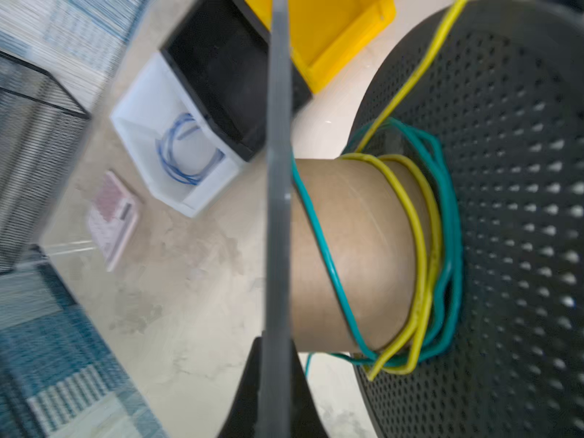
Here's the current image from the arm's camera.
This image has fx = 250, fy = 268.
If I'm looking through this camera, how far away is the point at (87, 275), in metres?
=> Approximately 0.481 metres.
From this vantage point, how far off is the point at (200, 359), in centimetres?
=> The depth is 40.9 centimetres.
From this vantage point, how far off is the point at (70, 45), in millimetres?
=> Maybe 393 millimetres.
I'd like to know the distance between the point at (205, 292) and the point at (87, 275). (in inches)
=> Looks like 11.4 inches.
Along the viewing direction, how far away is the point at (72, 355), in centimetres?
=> About 48.1 centimetres from the camera.
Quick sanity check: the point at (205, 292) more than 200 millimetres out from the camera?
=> yes
